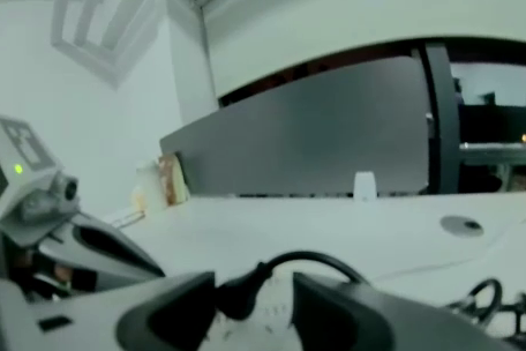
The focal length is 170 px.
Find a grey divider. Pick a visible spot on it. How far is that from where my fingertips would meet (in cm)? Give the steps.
Where the fingertips would meet: pixel (240, 272), depth: about 10.7 cm
Grey divider: pixel (301, 137), depth: about 33.8 cm
Ahead = object depth - fingertip depth = 33.8 - 10.7 = 23.1 cm
Right of the fingertips: about 10.9 cm
Down from the fingertips: about -16.1 cm
Straight-line distance = sqrt(ahead^2 + right^2 + down^2) = sqrt(23.1^2 + 10.9^2 + (-16.1)^2) = 30.2 cm
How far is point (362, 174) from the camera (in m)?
0.29
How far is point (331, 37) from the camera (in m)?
0.44
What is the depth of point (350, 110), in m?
0.27
